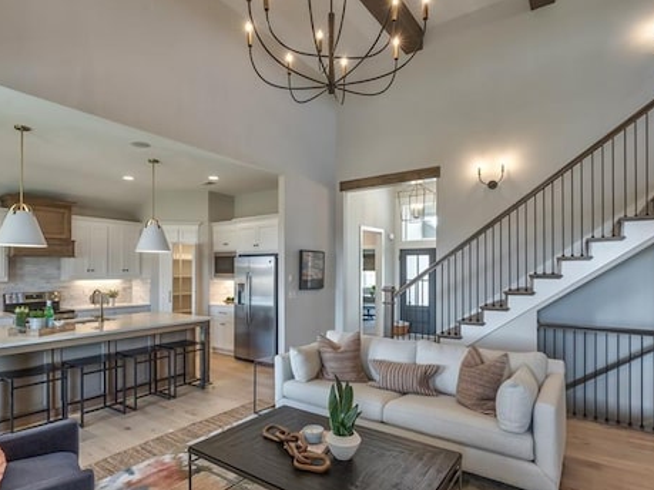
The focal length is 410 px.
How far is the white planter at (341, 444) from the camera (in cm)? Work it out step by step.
Edge pixels: (325, 440), (361, 440)
Actual size ≈ 20.0 cm
Size in the image = 361 - 325 = 36 px
Depth = focal length * actual size / size in the image = 410 * 20.0 / 36 = 227.8 cm
